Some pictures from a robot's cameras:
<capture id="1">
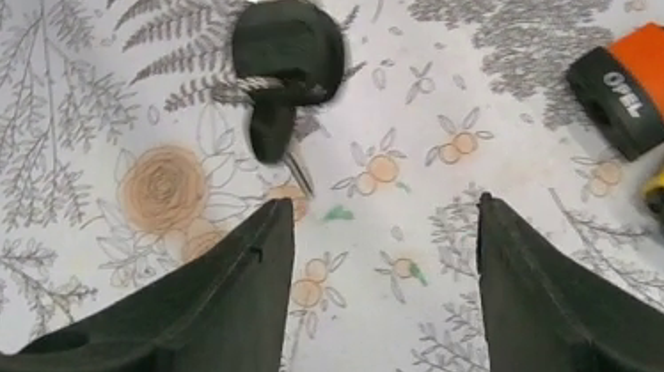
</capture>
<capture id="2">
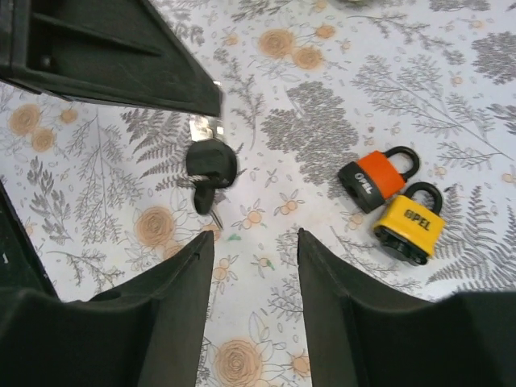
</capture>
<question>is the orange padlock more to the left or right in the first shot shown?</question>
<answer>right</answer>
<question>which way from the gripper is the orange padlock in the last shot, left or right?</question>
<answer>right</answer>
